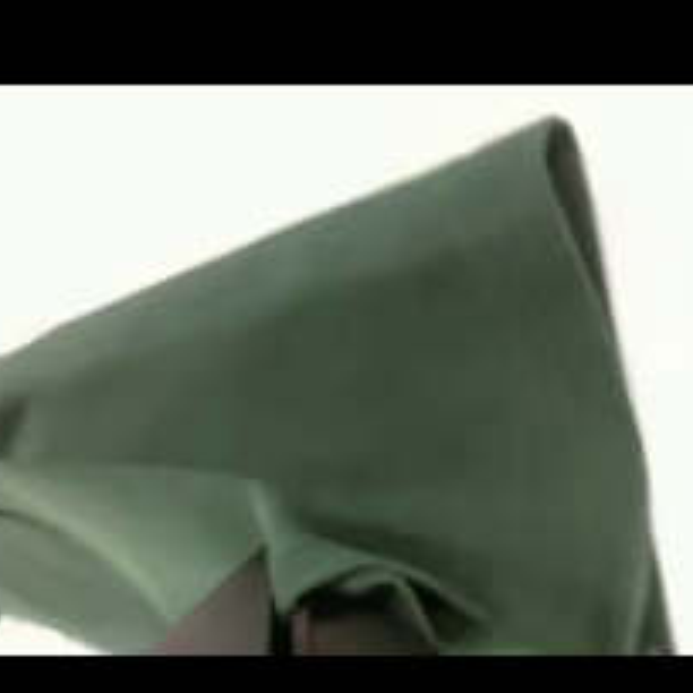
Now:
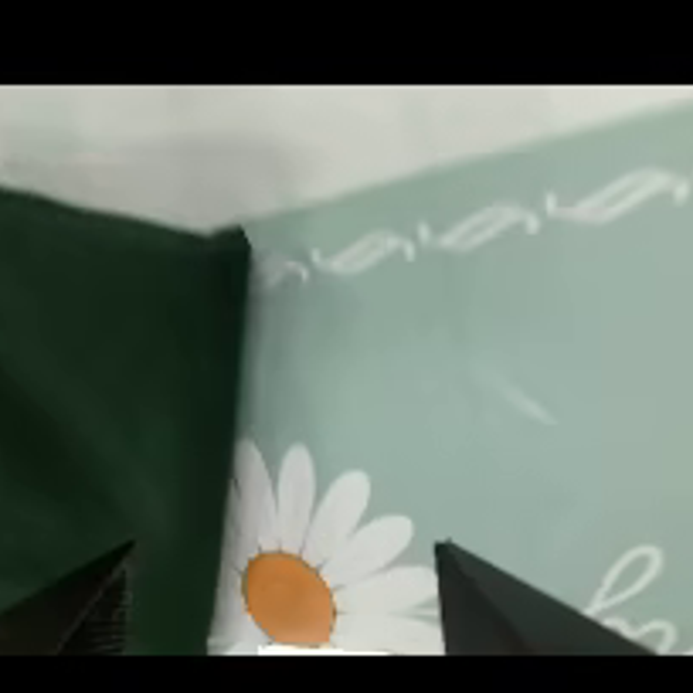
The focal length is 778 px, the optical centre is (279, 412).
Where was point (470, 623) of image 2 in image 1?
on the gripper
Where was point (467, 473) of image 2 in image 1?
out of view
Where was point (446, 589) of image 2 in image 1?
on the gripper
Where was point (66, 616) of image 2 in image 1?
on the gripper
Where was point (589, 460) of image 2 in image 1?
out of view
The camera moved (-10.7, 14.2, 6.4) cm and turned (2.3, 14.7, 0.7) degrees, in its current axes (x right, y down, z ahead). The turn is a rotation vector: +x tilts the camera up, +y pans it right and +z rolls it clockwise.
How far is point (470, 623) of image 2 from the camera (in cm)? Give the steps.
In image 1: it moves with the camera, so can't triangulate
Estimated depth ≈ 17.2 cm
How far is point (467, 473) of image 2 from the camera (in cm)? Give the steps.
In image 1: out of view, so can't triangulate
Estimated depth ≈ 23.8 cm
